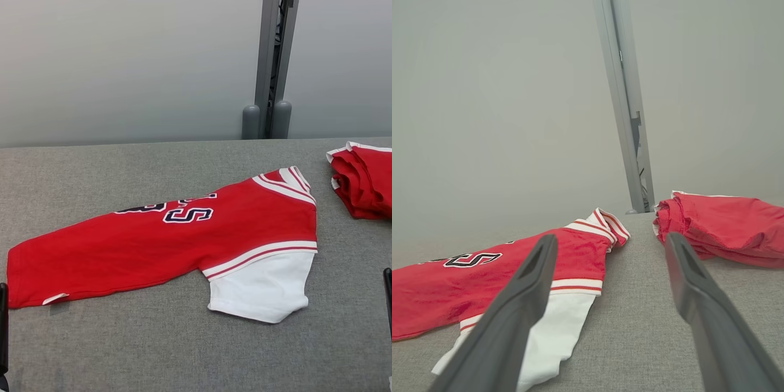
Need depth of point column 603, row 24 from the camera.
The camera is 604 mm from point column 603, row 24.
Need depth of the red garment at column 739, row 229 from the camera.
The camera is 272 mm from the red garment at column 739, row 229.
Need depth of point column 424, row 326 from the camera.
The camera is 299 mm from point column 424, row 326.
